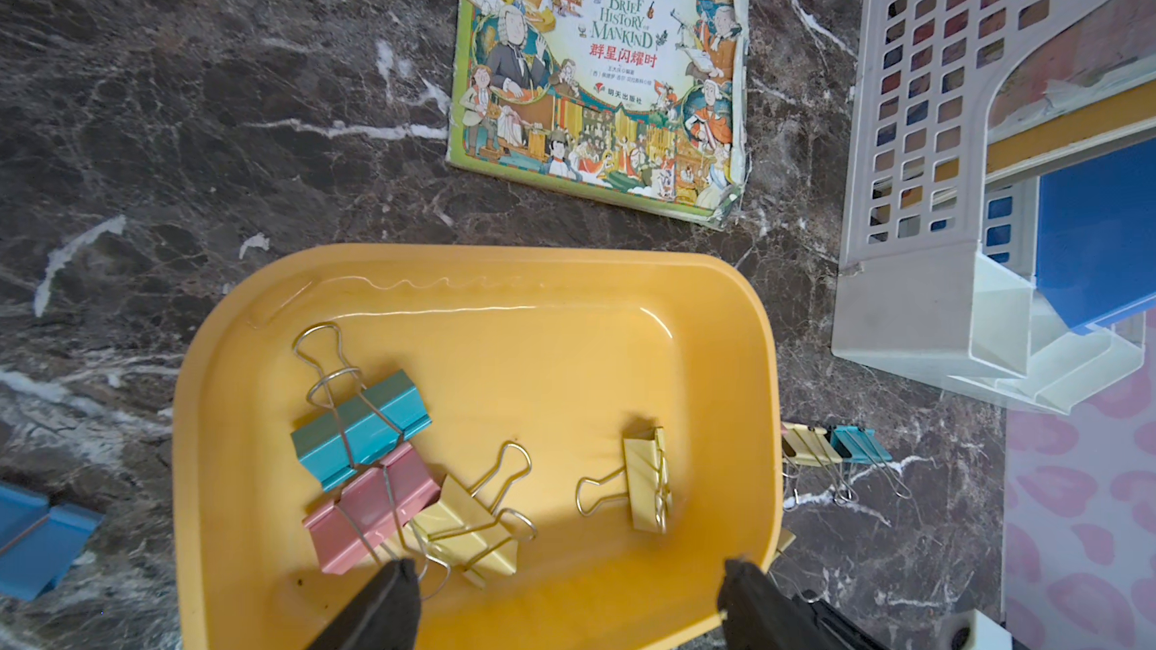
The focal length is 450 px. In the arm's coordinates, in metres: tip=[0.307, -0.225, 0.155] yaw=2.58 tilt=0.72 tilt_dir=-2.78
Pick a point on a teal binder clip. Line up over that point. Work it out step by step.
Teal binder clip: pixel (366, 424)
Where the gripper would land: (434, 467)
Error right in the picture ≈ -0.031 m
Error up in the picture ≈ 0.022 m
Picture right, in the arm's axes = (cos(yaw), sin(yaw)) = (cos(2.58), sin(2.58)) = (-0.846, 0.533)
Picture up, in the arm's axes = (-sin(yaw), cos(yaw)) = (-0.533, -0.846)
Move = error right * picture right + error up * picture up = -0.031 * (-0.846, 0.533) + 0.022 * (-0.533, -0.846) = (0.014, -0.035) m
Target = tip + move = (0.307, -0.225) + (0.014, -0.035) = (0.321, -0.260) m
Distance to move = sqrt(0.014^2 + (-0.035)^2) = 0.038 m
Lined up before the move (within 0.02 m)? 0.038 >= 0.02, so no
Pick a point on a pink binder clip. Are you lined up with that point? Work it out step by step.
Pink binder clip: pixel (362, 508)
Where the gripper would land: (434, 467)
Error right in the picture ≈ -0.032 m
Error up in the picture ≈ -0.011 m
Picture right, in the arm's axes = (cos(yaw), sin(yaw)) = (cos(2.58), sin(2.58)) = (-0.846, 0.533)
Picture up, in the arm's axes = (-sin(yaw), cos(yaw)) = (-0.533, -0.846)
Move = error right * picture right + error up * picture up = -0.032 * (-0.846, 0.533) + (-0.011) * (-0.533, -0.846) = (0.033, -0.008) m
Target = tip + move = (0.307, -0.225) + (0.033, -0.008) = (0.340, -0.233) m
Distance to move = sqrt(0.033^2 + (-0.008)^2) = 0.034 m
Lined up (within 0.02 m)? 0.034 >= 0.02, so no
